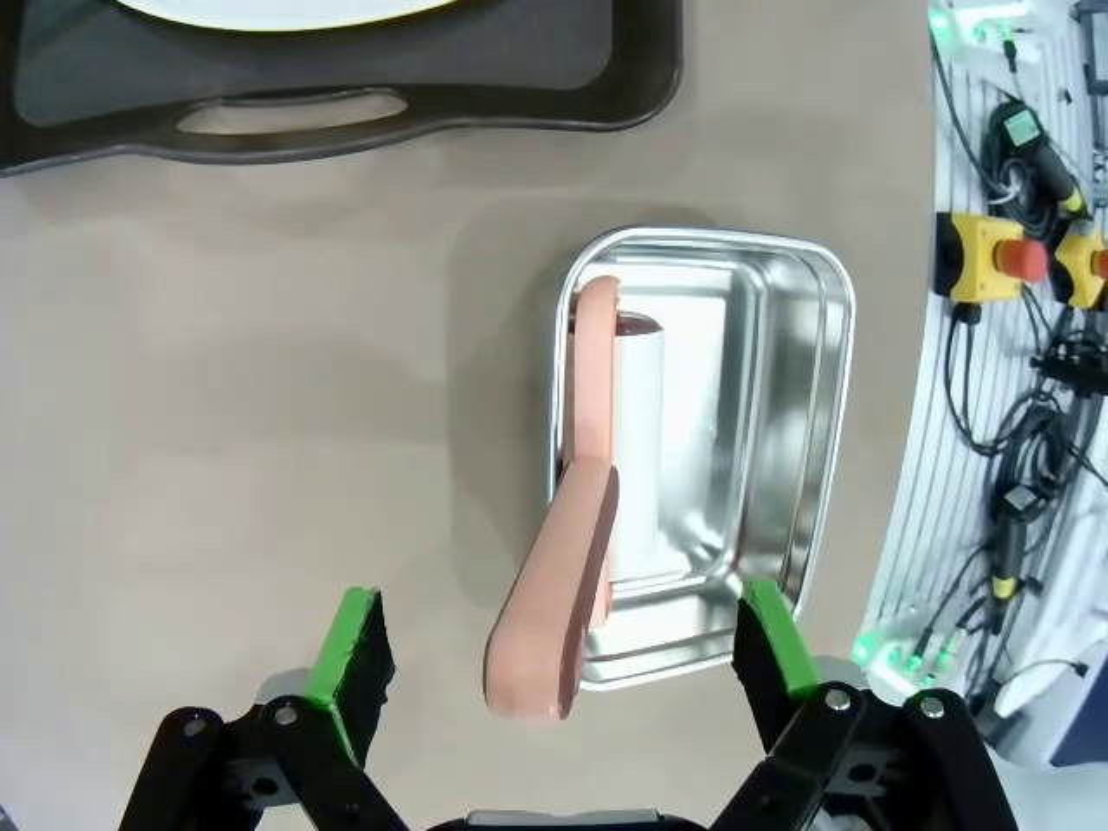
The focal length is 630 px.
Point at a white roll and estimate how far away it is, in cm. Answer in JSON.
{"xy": [641, 338], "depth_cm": 21.8}
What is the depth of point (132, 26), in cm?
17.0
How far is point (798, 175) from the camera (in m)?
0.272
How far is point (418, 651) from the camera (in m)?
0.285
